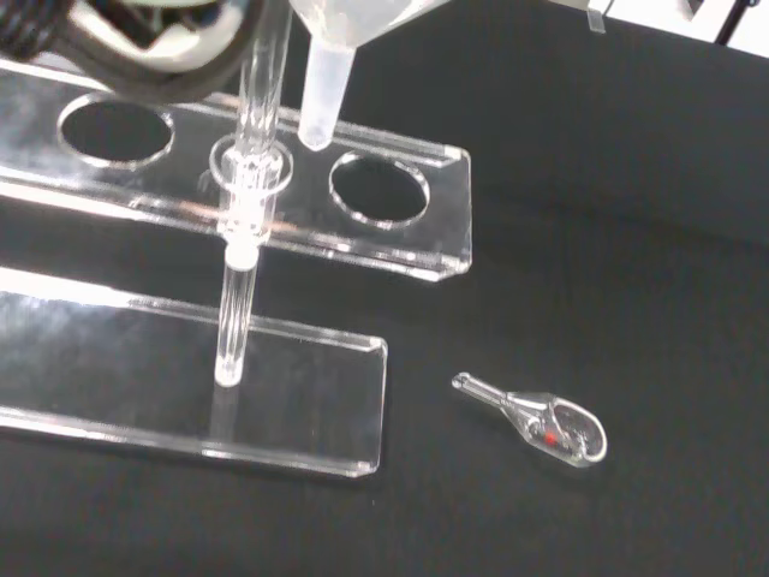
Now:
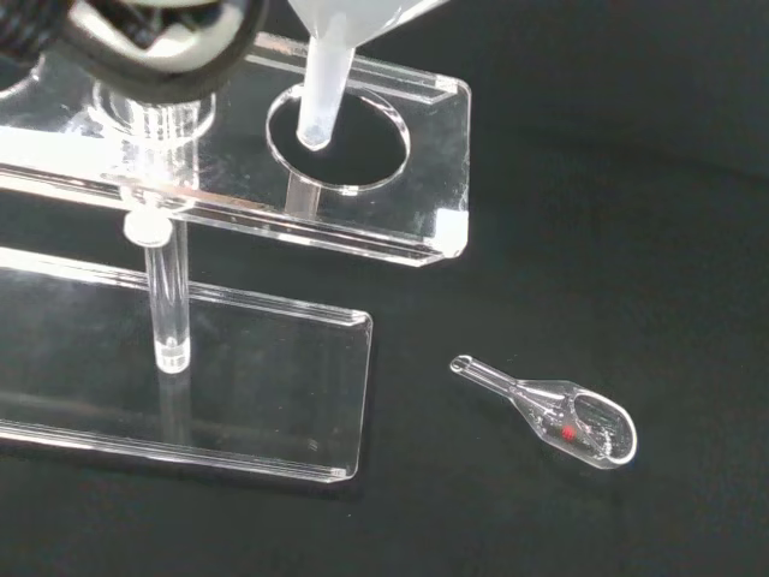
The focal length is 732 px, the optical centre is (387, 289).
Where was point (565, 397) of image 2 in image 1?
[546, 406]
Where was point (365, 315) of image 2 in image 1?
[381, 341]
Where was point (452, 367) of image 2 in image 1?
[453, 383]
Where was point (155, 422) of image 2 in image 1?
[213, 425]
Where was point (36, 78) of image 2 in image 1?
[169, 148]
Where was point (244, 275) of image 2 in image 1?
[280, 309]
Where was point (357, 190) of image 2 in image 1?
[391, 224]
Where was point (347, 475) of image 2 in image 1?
[370, 470]
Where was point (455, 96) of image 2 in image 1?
[459, 161]
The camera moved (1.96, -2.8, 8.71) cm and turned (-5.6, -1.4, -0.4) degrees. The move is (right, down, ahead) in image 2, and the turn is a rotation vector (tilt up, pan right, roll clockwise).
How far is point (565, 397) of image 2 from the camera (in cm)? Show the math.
Match in image 1: (546, 406)
Lens distortion: small
Without the rotation = (546, 406) rotated by (5.6, 1.4, 0.4) degrees = (562, 335)
Disparity in y = 335 - 397 = -62 px
Pixels from centre = 335 - 289 = 46 px
Depth = (focal length × move down - pixels from centre × move ahead) / disparity = (732 × (-2.8) - 46 × 8.71) / (-62) = (-2049.6 - 400.66) / (-62) = -2450.26 / (-62) = 39.5 cm
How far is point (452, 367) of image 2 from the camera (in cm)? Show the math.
Match in image 1: (453, 383)
Lens distortion: small
Without the rotation = (453, 383) rotated by (5.6, 1.4, 0.4) degrees = (470, 312)
Disparity in y = 312 - 367 = -55 px
Pixels from centre = 312 - 289 = 23 px
Depth = (focal length × move down - pixels from centre × move ahead) / disparity = (732 × (-2.8) - 23 × 8.71) / (-55) = (-2049.6 - 200.33) / (-55) = -2249.93 / (-55) = 40.9 cm
